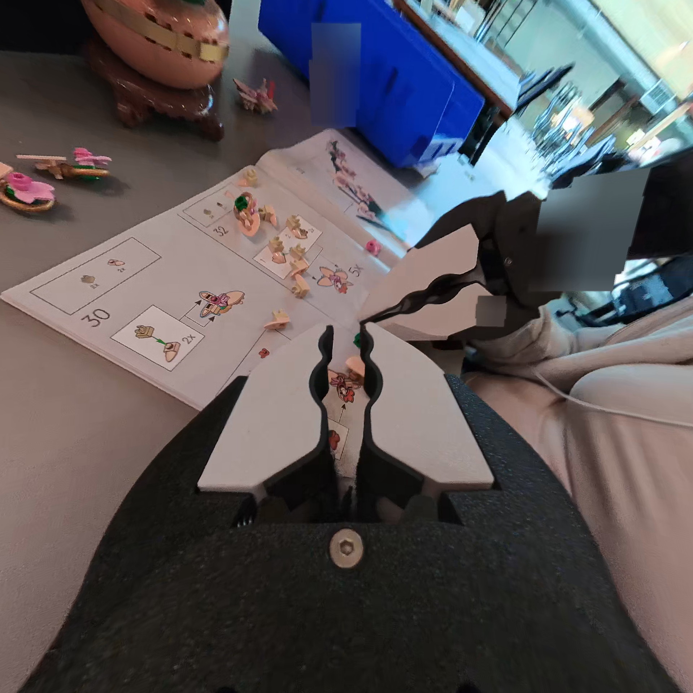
Input: Compare the surface at (400, 53) with the surface at (372, 266): which one is closer to the camera?
Output: the surface at (372, 266)
Input: Which is farther from the spot the photo was taken from, the surface at (388, 267) or the surface at (97, 505)?
Output: the surface at (388, 267)
Input: Need to know the nearer one: the surface at (440, 430) or the surface at (5, 239).
Output: the surface at (440, 430)
Input: Where along the depth axis is the surface at (468, 111), counting from the camera? No need to be exact.
Output: 47 cm
